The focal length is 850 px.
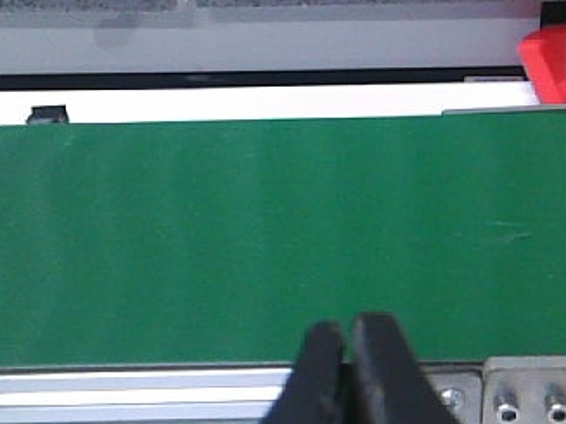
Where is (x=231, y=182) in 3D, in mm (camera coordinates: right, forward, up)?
(-20, 338, 12)

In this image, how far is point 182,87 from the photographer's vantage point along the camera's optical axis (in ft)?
1.887

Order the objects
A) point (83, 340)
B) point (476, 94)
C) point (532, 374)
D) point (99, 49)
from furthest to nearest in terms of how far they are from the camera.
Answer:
point (99, 49)
point (476, 94)
point (83, 340)
point (532, 374)

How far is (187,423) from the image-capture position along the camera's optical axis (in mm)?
267

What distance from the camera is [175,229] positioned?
31.5 cm

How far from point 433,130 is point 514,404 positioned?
14.3 centimetres

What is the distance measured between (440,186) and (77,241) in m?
0.136

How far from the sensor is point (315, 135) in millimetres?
361

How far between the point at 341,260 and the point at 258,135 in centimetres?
9.3

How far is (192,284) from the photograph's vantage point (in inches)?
11.34

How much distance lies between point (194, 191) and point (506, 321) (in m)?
0.133

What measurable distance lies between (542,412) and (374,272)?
0.069 meters

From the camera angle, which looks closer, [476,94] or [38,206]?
[38,206]

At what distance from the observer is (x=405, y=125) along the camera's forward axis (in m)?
0.363

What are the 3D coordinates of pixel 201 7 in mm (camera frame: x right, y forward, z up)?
(-53, 548, 132)

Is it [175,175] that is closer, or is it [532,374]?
[532,374]

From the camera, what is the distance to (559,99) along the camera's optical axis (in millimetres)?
456

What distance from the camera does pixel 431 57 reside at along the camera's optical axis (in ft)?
1.802

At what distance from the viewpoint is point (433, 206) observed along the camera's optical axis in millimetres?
313

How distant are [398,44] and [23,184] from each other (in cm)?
28.3

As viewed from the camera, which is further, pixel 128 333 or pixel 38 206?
pixel 38 206

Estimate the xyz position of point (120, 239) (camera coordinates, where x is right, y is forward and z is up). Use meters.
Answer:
(-0.058, 0.312, -0.010)

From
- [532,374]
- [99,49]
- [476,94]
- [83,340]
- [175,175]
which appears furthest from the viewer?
[99,49]
